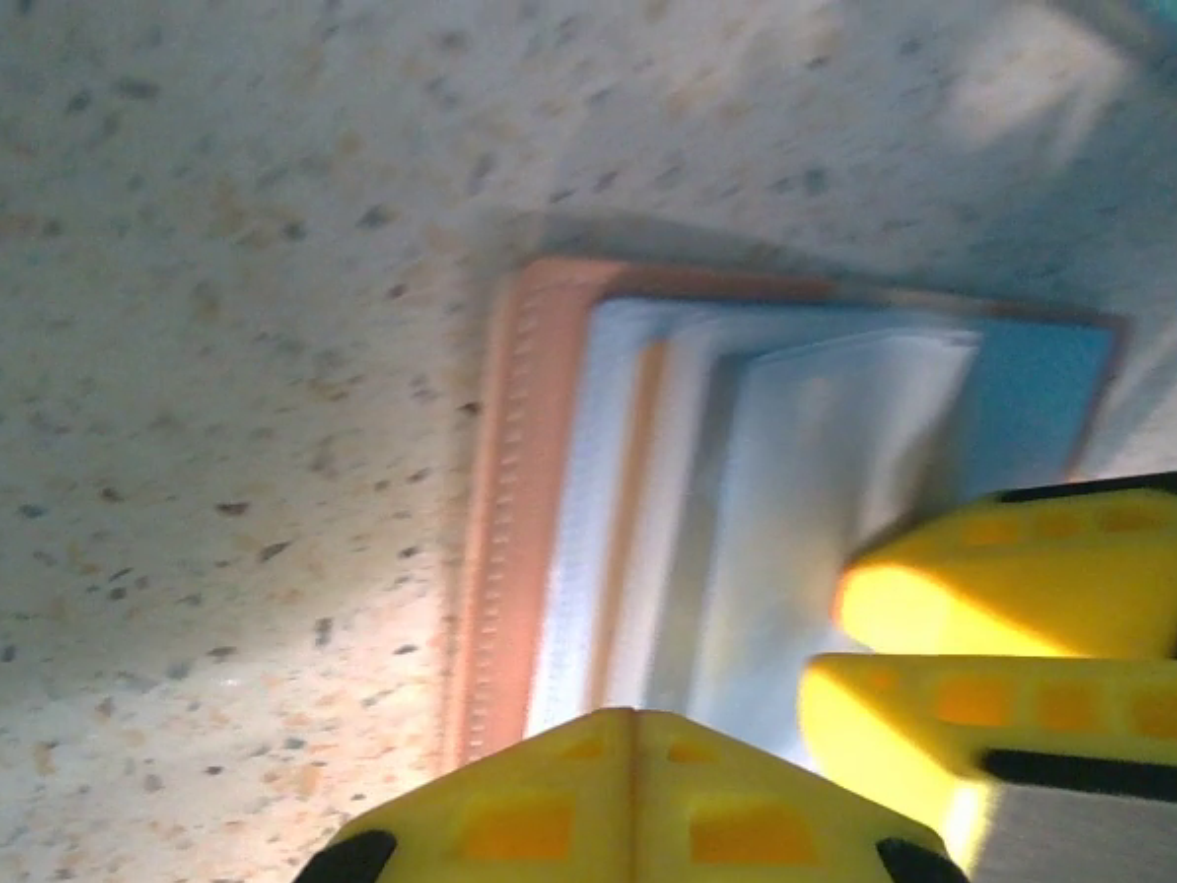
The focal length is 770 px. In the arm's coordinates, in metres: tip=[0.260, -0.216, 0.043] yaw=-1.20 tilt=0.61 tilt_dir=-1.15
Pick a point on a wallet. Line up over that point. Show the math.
Wallet: pixel (586, 495)
Where the gripper would land: (520, 628)
Gap right in the image ≈ 0.011 m
Gap up in the image ≈ 0.019 m
Image right, in the arm's axes = (cos(yaw), sin(yaw)) = (cos(-1.20), sin(-1.20)) = (0.362, -0.932)
Image up, in the arm's axes = (-sin(yaw), cos(yaw)) = (0.932, 0.362)
Move = gap right * image right + gap up * image up = 0.011 * (0.362, -0.932) + 0.019 * (0.932, 0.362) = (0.022, -0.003) m
Goal = tip + move = (0.260, -0.216) + (0.022, -0.003) = (0.282, -0.219) m
Length of the move = sqrt(0.022^2 + (-0.003)^2) = 0.022 m
Lined up already (within 0.02 m)? 0.022 >= 0.02, so no
